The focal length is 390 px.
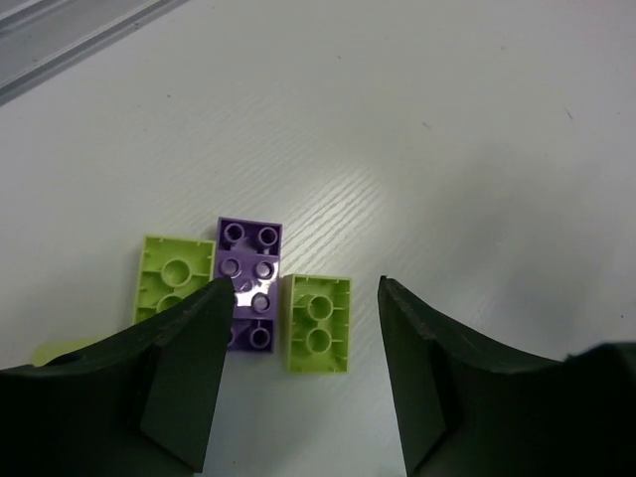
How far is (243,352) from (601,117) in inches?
12.90

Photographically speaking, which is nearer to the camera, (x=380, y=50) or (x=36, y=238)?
(x=36, y=238)

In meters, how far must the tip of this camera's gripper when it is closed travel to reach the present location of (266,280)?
0.04

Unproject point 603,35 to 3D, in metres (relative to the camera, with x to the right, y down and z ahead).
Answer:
(0.238, -0.172, 0.326)

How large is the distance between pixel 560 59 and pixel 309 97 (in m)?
0.22

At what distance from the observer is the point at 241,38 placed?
0.22 meters

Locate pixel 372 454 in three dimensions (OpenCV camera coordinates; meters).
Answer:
(0.027, 0.116, 0.209)

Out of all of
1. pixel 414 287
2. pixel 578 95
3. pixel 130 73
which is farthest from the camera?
pixel 578 95

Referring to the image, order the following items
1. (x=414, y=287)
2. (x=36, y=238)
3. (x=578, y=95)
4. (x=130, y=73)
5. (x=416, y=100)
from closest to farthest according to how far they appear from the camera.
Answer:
(x=36, y=238), (x=130, y=73), (x=414, y=287), (x=416, y=100), (x=578, y=95)

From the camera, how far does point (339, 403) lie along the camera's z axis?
20.7 cm

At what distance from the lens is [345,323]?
0.20 meters

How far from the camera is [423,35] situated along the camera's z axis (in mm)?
265

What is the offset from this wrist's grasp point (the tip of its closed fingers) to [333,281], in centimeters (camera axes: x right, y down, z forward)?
(1.3, 0.3, 4.8)

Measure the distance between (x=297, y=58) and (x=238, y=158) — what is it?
7.4 cm

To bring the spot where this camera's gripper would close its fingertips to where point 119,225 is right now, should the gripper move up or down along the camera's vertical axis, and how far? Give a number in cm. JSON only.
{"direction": "up", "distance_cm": 2.5}

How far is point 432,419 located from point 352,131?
0.18 meters

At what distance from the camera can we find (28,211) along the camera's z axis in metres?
0.18

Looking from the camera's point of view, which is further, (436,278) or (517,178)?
(517,178)

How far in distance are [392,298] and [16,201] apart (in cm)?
17.2

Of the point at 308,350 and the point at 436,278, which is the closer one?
the point at 308,350

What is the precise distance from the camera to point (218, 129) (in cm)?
20.9

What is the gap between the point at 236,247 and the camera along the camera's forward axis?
0.19 metres

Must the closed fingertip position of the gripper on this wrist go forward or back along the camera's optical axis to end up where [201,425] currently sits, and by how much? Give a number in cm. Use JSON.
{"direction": "back", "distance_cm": 3.5}

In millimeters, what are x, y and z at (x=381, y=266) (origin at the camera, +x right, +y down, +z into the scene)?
(35, 16, 227)

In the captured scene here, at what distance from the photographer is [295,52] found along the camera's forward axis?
232 millimetres

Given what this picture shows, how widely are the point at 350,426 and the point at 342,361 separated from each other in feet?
0.14

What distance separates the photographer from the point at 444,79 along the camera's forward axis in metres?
0.26
